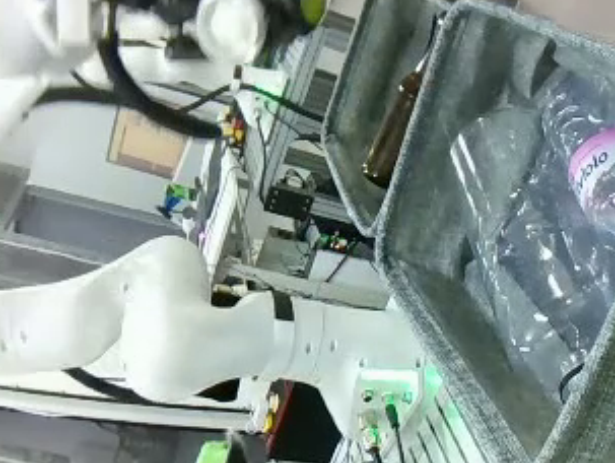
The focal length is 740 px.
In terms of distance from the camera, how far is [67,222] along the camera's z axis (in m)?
5.198

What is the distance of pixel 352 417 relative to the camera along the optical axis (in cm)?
95.8

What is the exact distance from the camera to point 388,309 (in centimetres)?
99.8

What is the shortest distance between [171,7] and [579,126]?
1.081 ft

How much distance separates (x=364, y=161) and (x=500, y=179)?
12.01 inches

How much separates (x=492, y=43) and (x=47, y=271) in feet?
14.594

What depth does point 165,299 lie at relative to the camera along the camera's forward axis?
2.851 feet

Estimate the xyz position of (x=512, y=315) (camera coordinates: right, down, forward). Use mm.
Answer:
(148, 61, 517)

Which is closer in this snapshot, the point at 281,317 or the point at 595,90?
the point at 595,90

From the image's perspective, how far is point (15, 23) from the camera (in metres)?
0.609

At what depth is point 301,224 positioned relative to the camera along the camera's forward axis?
103.25 inches

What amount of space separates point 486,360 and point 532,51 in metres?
0.234

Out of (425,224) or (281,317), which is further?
(281,317)

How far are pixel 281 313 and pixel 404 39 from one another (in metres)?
0.370

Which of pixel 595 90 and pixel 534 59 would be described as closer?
pixel 595 90

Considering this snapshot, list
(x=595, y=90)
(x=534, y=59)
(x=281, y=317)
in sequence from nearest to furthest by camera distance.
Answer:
(x=595, y=90), (x=534, y=59), (x=281, y=317)

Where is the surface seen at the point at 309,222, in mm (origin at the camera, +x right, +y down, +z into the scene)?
(5, -31, 2452)

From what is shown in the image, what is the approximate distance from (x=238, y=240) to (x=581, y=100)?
82.75 inches

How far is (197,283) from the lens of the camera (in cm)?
89.7

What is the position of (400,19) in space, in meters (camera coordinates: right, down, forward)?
(0.104, -0.247, 0.828)

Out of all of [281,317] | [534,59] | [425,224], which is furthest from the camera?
[281,317]

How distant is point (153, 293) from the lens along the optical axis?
0.871m

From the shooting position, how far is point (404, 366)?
936 mm
